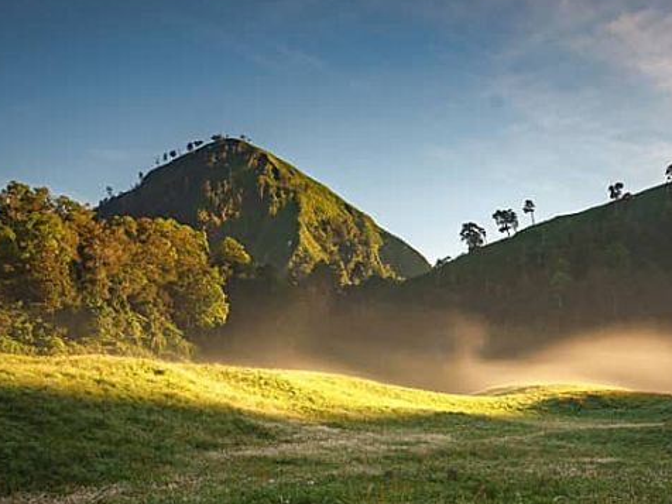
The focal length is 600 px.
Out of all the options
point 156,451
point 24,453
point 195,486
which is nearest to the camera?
point 195,486

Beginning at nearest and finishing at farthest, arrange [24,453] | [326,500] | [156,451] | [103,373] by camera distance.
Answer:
[326,500]
[24,453]
[156,451]
[103,373]

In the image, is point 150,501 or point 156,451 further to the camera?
point 156,451

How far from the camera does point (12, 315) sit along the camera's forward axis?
8627cm

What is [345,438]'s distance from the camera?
35.1 metres

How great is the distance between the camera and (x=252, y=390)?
48612 millimetres

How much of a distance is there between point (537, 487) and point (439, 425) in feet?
87.9

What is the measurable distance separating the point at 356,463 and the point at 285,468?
305 cm

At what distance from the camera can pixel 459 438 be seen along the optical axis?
36508mm

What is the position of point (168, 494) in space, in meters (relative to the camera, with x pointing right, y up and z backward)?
(-4.75, -7.20, -18.29)

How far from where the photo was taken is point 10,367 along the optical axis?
38.0 metres

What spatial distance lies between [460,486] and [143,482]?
1099cm

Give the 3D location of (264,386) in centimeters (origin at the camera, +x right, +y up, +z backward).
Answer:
(-547, -1125, -5065)

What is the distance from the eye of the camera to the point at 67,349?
3353 inches

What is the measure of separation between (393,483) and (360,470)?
3.83 m

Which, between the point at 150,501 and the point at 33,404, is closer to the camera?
the point at 150,501

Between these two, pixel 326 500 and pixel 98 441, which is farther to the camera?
pixel 98 441

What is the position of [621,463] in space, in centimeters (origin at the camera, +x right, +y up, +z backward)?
(1272, -943, -2481)

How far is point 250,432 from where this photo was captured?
35.7 m

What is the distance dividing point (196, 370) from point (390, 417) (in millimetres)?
16247

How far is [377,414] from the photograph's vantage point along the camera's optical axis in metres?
47.5

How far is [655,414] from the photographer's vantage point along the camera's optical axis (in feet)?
170

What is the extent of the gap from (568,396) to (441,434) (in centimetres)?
3063
